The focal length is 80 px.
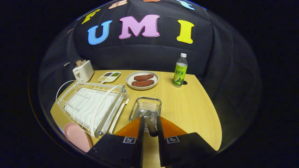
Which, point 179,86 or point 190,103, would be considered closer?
point 190,103

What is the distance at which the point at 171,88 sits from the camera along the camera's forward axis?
0.412 meters

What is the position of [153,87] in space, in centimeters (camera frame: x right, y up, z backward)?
(1.6, -0.5, -42.2)

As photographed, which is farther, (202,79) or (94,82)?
(202,79)

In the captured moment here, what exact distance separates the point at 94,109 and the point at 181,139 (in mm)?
355

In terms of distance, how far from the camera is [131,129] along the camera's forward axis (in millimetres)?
96

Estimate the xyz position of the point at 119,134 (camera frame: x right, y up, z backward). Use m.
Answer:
(-0.043, -0.074, -0.077)

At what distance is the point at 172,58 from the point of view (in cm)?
61.6

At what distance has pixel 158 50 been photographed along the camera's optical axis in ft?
1.877

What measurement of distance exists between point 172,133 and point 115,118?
234 millimetres

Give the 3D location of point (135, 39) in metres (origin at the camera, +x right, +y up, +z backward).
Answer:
(-0.131, 0.452, -0.513)

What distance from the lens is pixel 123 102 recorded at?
32.1cm

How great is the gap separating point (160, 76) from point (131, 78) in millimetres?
204

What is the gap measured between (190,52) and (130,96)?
65.6cm

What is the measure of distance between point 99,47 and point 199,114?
97.0cm

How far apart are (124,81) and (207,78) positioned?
823 millimetres

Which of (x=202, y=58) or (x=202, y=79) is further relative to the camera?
(x=202, y=79)

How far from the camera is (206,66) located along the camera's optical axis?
25.56 inches

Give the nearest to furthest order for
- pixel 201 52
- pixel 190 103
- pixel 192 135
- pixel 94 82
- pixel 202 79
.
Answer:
pixel 192 135 < pixel 190 103 < pixel 94 82 < pixel 201 52 < pixel 202 79

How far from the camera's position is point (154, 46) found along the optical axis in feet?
1.814

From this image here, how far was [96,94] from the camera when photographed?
0.343m

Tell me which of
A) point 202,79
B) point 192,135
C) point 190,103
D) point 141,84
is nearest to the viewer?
point 192,135

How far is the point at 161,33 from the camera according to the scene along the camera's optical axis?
0.470 m
